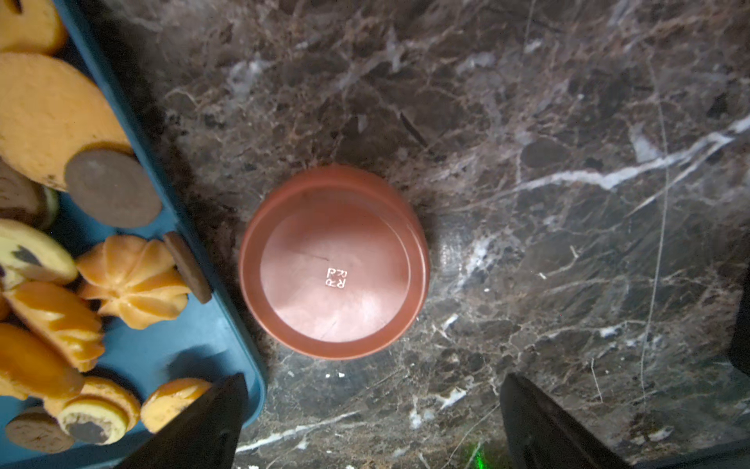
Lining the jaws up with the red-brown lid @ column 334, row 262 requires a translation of 16 millimeters left and 33 millimeters up.
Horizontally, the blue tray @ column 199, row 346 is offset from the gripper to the left.
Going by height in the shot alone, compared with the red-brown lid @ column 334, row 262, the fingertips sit lower.
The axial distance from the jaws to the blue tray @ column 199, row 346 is 37 millimeters.
